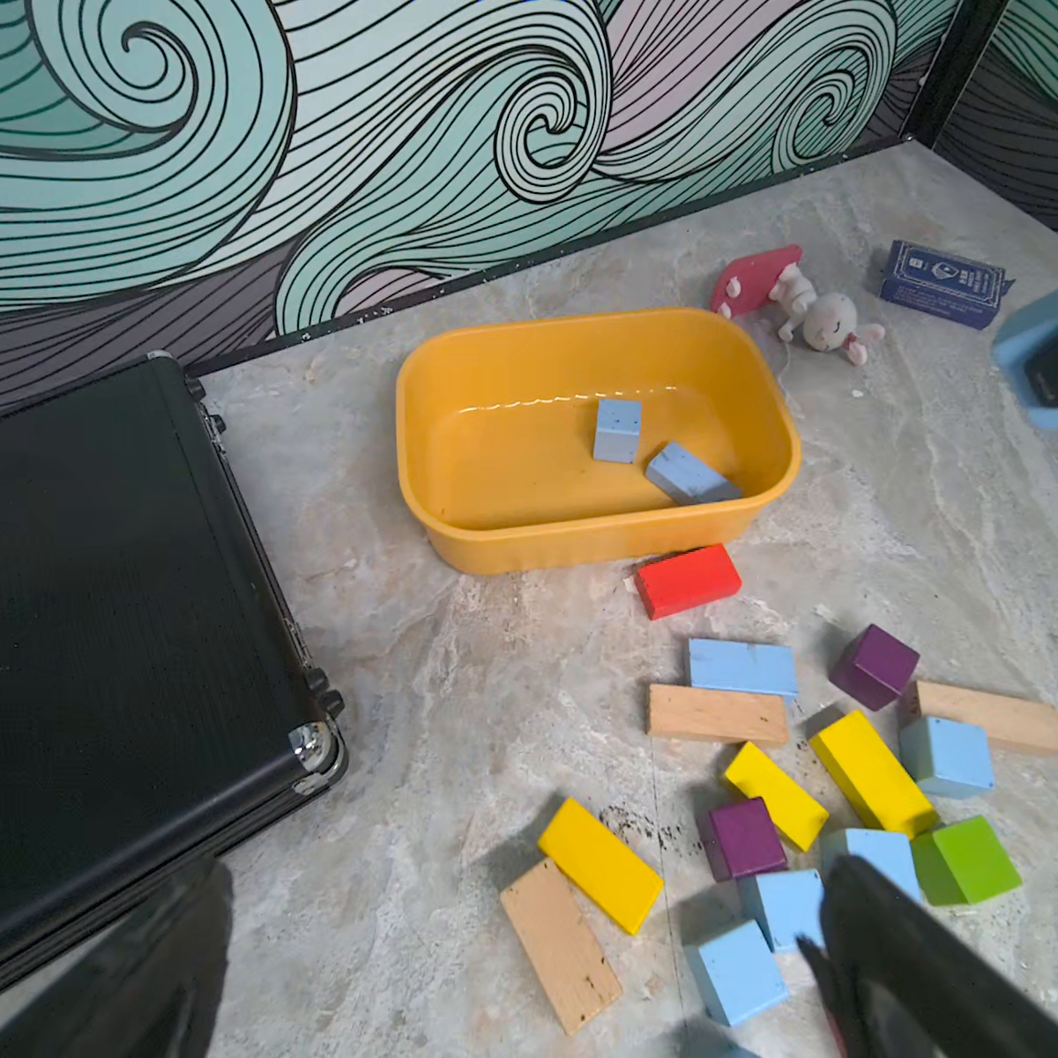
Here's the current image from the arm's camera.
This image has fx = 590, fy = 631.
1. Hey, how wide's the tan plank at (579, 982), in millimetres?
29 millimetres or so.
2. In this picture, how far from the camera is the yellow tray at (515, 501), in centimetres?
About 41.8 centimetres from the camera.
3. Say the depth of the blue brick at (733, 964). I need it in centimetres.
Around 26.1 centimetres.
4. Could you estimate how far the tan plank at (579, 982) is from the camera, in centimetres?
That's 25.8 centimetres.
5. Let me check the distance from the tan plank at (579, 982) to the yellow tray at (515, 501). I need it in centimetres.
Straight line: 26.2 centimetres.
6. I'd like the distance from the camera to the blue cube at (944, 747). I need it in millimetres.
It's 307 millimetres away.
